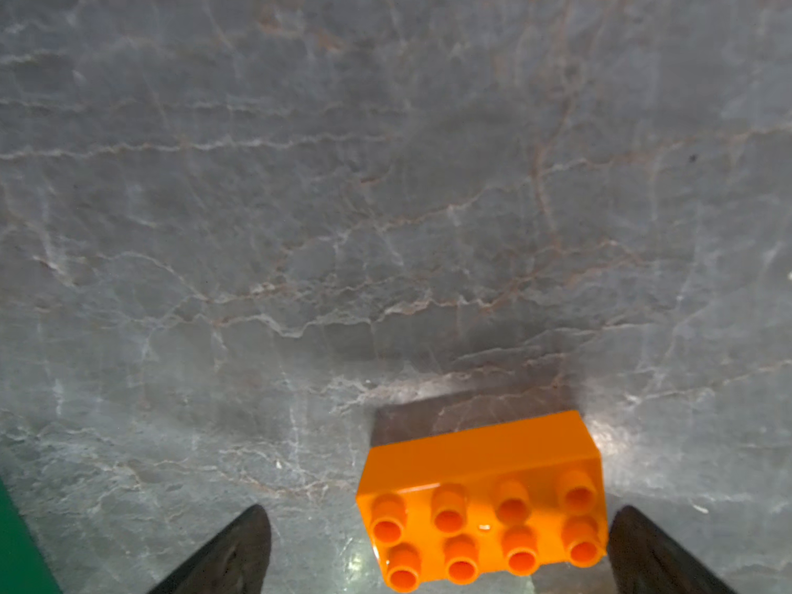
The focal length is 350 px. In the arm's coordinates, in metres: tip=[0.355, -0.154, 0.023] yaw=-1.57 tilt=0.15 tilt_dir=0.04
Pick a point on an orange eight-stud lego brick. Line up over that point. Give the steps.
Orange eight-stud lego brick: pixel (481, 501)
Spot straight below the gripper: (441, 518)
Error right in the image ≈ 0.010 m
Error up in the image ≈ 0.008 m
Image right, in the arm's axes = (cos(yaw), sin(yaw)) = (cos(-1.57), sin(-1.57)) = (0.001, -1.000)
Image up, in the arm's axes = (-sin(yaw), cos(yaw)) = (1.000, 0.001)
Move = error right × image right + error up × image up = 0.010 × (0.001, -1.000) + 0.008 × (1.000, 0.001) = (0.008, -0.010) m
Goal = tip + move = (0.355, -0.154) + (0.008, -0.010) = (0.363, -0.164) m
Length of the move = √(0.008² + (-0.010)²) = 0.013 m
Lined up already (within 0.02 m)? 0.013 < 0.02, so yes
